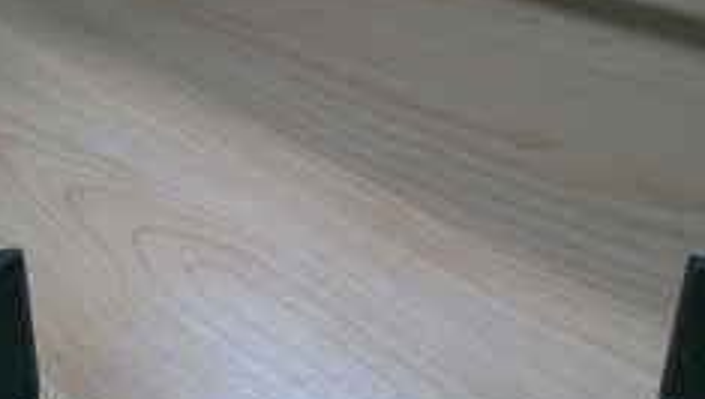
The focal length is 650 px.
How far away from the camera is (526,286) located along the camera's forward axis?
25.4cm

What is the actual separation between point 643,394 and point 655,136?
0.167 meters

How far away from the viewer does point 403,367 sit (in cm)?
21.7

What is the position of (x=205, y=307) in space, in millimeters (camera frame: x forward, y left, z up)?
(227, 53, -39)

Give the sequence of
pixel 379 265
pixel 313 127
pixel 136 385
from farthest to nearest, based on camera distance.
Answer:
pixel 313 127 → pixel 379 265 → pixel 136 385

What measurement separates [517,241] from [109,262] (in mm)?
162

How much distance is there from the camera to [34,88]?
32.4 centimetres

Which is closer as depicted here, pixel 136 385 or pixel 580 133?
pixel 136 385

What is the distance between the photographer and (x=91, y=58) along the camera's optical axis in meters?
0.352

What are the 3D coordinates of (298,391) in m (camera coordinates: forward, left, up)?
(0.205, 0.018, -0.061)

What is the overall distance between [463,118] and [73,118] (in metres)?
0.195

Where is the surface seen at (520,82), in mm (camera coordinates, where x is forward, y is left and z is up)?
(377, -92, 65)

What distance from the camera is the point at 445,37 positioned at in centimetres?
41.3

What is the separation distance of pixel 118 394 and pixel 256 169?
0.411 feet

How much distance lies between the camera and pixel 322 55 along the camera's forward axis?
380 millimetres

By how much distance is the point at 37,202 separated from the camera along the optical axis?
258 millimetres

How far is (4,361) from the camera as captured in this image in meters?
0.079

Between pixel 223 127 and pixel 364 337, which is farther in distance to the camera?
pixel 223 127

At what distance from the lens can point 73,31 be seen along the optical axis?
374mm

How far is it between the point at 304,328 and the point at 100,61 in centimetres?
21.4

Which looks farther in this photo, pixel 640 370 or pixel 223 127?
pixel 223 127

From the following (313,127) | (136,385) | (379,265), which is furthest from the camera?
(313,127)
